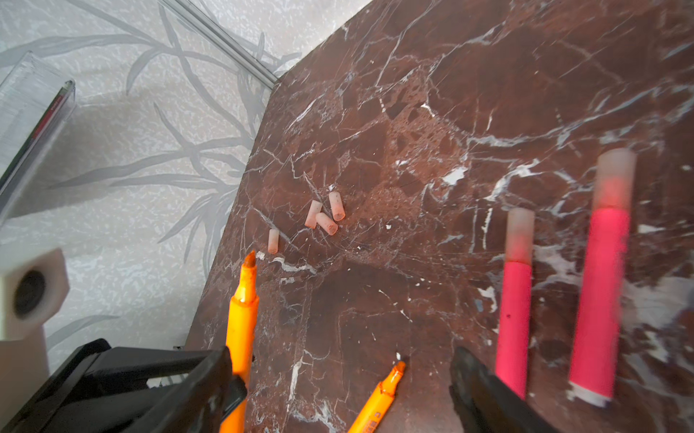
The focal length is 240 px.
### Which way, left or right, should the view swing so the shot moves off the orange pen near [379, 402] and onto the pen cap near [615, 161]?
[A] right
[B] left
[A]

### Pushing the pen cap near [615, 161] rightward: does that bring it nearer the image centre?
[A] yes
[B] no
[B]

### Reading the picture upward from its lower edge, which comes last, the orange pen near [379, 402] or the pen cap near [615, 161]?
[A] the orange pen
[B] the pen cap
[B]

